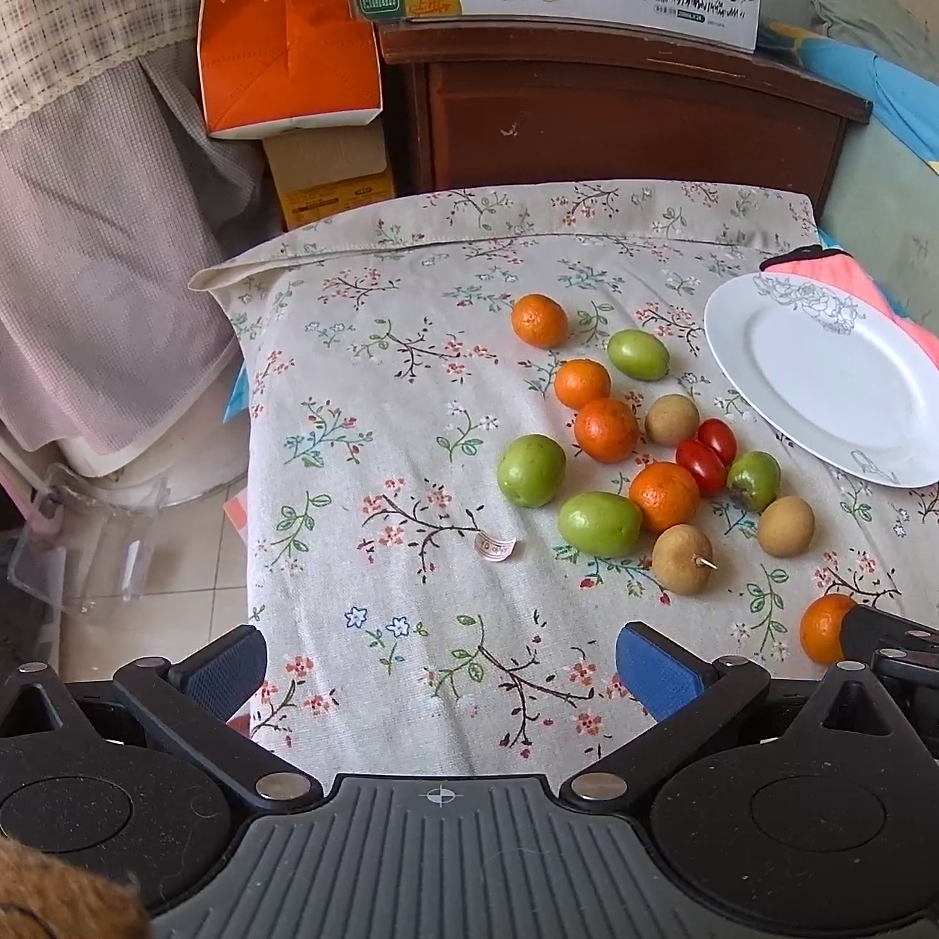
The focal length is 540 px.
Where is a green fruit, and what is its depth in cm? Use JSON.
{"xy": [596, 523], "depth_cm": 21.4}
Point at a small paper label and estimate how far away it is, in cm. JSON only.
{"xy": [492, 549], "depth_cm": 23.3}
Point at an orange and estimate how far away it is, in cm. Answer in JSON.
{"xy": [664, 490], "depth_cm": 21.7}
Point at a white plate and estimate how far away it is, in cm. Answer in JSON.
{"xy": [821, 363], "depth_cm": 29.1}
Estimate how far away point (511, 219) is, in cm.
38.9
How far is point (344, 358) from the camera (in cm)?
31.2
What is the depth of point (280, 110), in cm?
38.5
